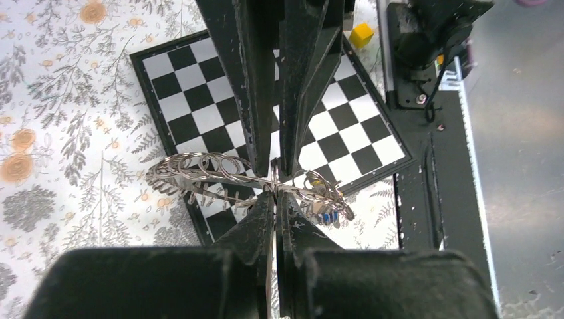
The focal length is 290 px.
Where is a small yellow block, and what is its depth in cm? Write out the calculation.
Location: (361, 34)
Edges: (353, 43), (369, 27)
Span in the image = sqrt((369 - 353)^2 + (43 - 27)^2) = 23 px
Physical span: about 3.5 cm
Distance = focal length * physical span / span in the image = 290 * 3.5 / 23 = 44.1 cm
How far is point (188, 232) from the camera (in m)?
0.375
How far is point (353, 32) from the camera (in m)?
0.459
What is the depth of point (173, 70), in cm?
41.4
